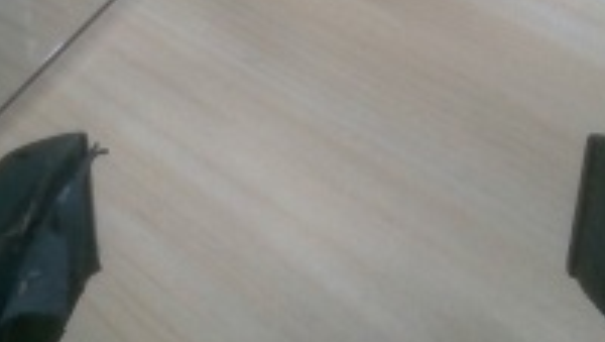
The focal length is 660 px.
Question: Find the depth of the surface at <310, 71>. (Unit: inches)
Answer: ~6.5 in

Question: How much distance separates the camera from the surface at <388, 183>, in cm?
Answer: ~15.0 cm

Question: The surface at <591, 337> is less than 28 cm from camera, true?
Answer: Yes

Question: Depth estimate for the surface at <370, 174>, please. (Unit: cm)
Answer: ~15.1 cm

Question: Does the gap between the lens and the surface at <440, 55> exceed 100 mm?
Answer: Yes

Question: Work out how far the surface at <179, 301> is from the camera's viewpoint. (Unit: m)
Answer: ~0.139 m

